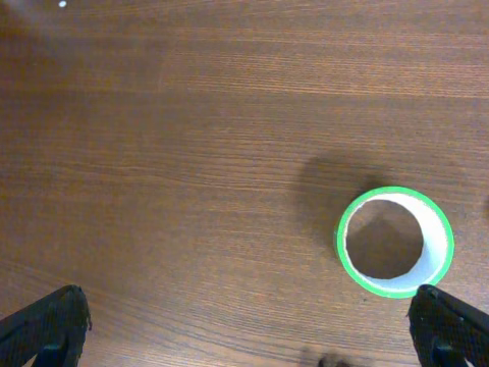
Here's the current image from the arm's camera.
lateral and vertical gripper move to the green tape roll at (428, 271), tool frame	14.4 cm to the right / 11.0 cm down
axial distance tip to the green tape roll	14.0 cm
